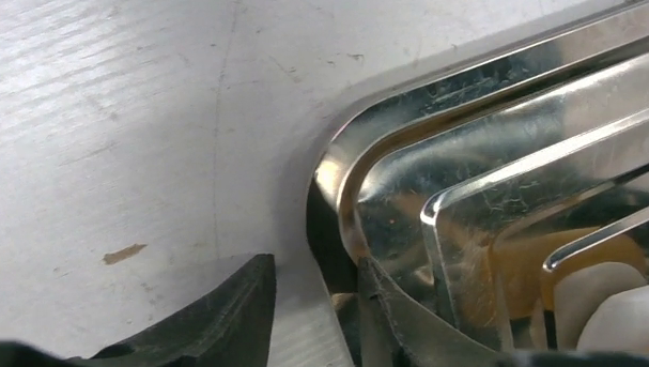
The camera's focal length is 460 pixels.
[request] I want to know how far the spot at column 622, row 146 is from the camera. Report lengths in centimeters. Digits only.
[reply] 16.6
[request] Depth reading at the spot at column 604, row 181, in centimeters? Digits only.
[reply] 16.8
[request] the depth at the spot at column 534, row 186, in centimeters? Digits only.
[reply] 16.2
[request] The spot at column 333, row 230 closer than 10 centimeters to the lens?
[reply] No.
